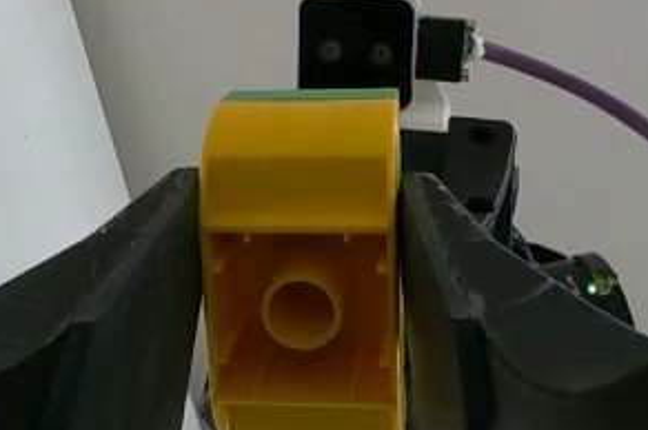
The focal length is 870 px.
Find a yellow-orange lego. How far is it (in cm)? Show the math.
Pixel: (296, 165)
Opposite edges: (205, 271), (396, 268)
Apparent size = √((396 − 205)² + (271 − 268)²) = 191 px
Actual size ≈ 2.9 cm
Distance from the camera = focal length × actual size ÷ apparent size = 870 × 2.9 ÷ 191 = 13.2 cm
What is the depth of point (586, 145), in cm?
81.3
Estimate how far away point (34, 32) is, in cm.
71.9
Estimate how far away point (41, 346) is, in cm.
7.3
